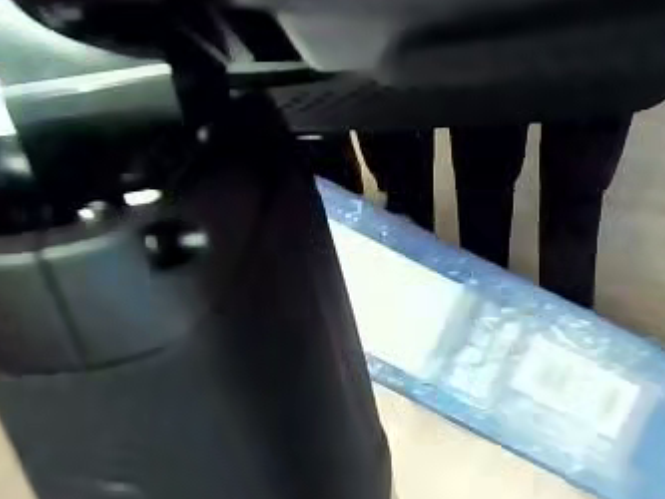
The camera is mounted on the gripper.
[request] Depth estimate for pixel (458, 118), please. I need it in cm. No need to be exact.
[reply] It's roughly 7 cm from the lens.
[request] Estimate the extra distance from the camera to pixel (366, 404) compared with pixel (170, 236). I need it in cm. No need to be exact.
[reply] It's 2 cm deeper.
[request] From this vantage point, how far off is pixel (160, 308), in cm? No need to be exact.
[reply] 5 cm from the camera.
[request] Quick one: depth of pixel (428, 100), in cm? No need to be exact.
[reply] Maybe 7 cm.
[request] Check whether the distance from the camera to pixel (88, 338) is below 2.2 cm.
[reply] nope
[request] For the log: distance between pixel (366, 404) and pixel (160, 308), in cm? No need to be exact.
[reply] Approximately 3 cm.
